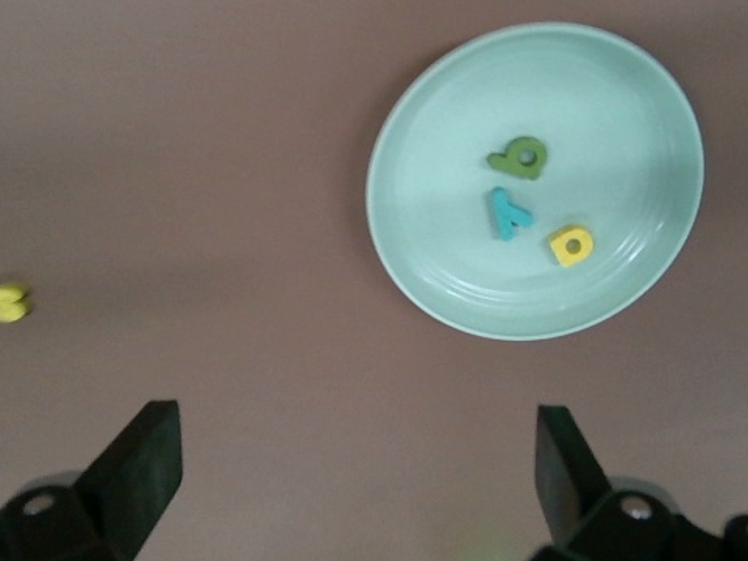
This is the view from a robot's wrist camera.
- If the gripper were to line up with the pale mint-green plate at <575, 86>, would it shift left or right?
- Right
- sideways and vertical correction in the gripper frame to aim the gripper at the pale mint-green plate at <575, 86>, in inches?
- Right by 4.4 inches, then up by 4.0 inches
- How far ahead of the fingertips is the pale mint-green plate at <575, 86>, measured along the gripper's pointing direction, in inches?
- 7.8 inches
